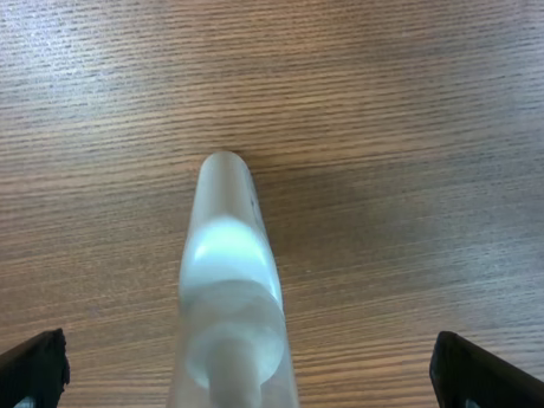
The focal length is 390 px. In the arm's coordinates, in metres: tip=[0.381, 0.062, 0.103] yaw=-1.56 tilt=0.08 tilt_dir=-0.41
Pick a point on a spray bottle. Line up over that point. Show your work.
Spray bottle: at (233, 380)
Where the gripper would land: (248, 349)
Error right in the image ≈ -0.003 m
Error up in the image ≈ 0.003 m
Image right, in the arm's axes = (cos(yaw), sin(yaw)) = (cos(-1.56), sin(-1.56)) = (0.011, -1.000)
Image up, in the arm's axes = (-sin(yaw), cos(yaw)) = (1.000, 0.011)
Move = error right × image right + error up × image up = -0.003 × (0.011, -1.000) + 0.003 × (1.000, 0.011) = (0.003, 0.003) m
Goal = tip + move = (0.381, 0.062) + (0.003, 0.003) = (0.384, 0.065) m
Distance to move = √(0.003² + 0.003²) = 0.004 m
Lined up before moving (within 0.02 m)? 0.004 < 0.02, so yes
